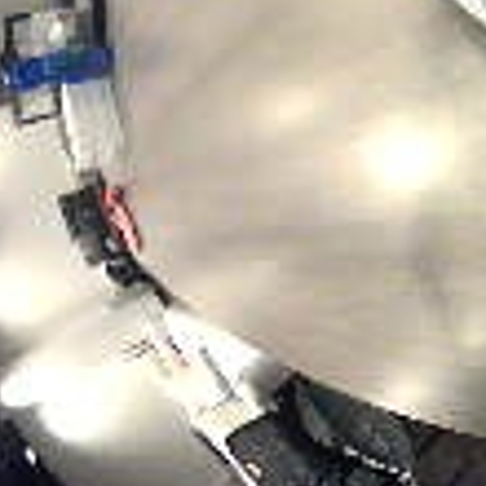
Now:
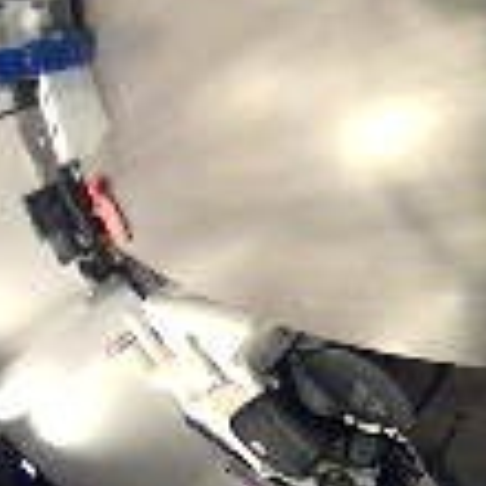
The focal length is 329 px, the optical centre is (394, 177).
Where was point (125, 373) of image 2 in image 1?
[138, 377]
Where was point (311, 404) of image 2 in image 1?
[313, 431]
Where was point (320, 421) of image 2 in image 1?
[321, 450]
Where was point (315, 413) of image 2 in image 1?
[317, 441]
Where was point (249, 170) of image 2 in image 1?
[231, 193]
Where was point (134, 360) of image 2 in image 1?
[149, 366]
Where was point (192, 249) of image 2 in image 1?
[189, 266]
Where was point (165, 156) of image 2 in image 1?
[167, 172]
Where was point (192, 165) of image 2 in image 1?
[187, 183]
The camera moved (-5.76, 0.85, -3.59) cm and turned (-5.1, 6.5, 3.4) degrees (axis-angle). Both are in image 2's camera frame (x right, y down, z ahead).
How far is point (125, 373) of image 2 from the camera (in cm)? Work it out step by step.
Same point in image 1: (138, 377)
Lens distortion: too large to triangulate
Depth ≈ 277.7 cm
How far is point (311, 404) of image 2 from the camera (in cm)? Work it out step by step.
Same point in image 1: (313, 431)
Lens distortion: too large to triangulate
Depth ≈ 124.9 cm
